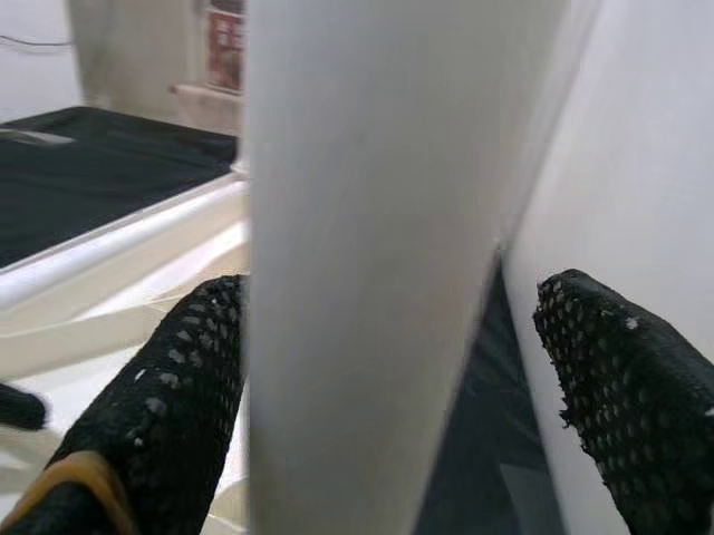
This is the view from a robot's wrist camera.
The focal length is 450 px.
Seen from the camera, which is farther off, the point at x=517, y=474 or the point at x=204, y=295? The point at x=517, y=474 is deeper.
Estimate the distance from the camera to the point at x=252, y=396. It's roughly 68 mm from the lens.
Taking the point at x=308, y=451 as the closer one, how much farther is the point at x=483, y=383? Approximately 300 mm.
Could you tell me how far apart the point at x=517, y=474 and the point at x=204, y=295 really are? Around 291 mm.
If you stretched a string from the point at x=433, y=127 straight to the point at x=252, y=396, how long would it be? My estimate is 47 mm.
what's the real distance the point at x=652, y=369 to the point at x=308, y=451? It comes to 52 mm.
